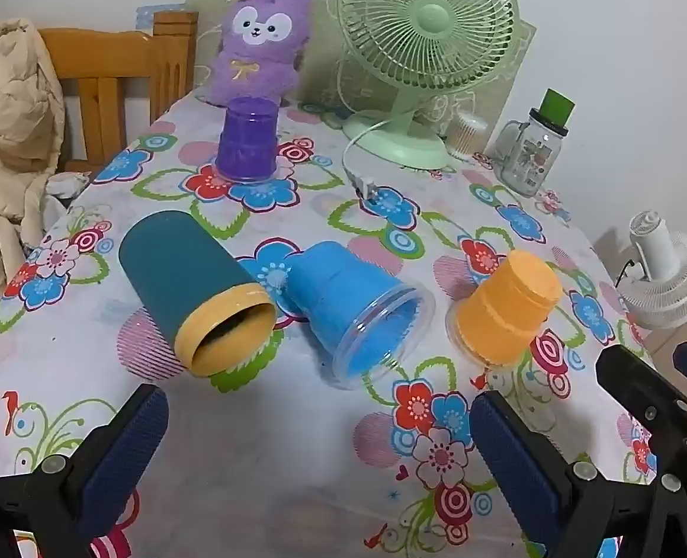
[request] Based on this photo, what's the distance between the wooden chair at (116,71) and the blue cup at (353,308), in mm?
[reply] around 612 mm
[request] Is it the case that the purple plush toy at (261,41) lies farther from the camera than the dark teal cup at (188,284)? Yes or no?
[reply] yes
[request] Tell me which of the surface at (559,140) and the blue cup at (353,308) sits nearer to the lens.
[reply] the blue cup at (353,308)
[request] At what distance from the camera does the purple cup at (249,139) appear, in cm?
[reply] around 32.8 cm
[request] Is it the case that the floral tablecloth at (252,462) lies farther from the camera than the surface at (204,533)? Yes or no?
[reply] yes
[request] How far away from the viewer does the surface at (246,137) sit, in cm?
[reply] around 32.5 cm
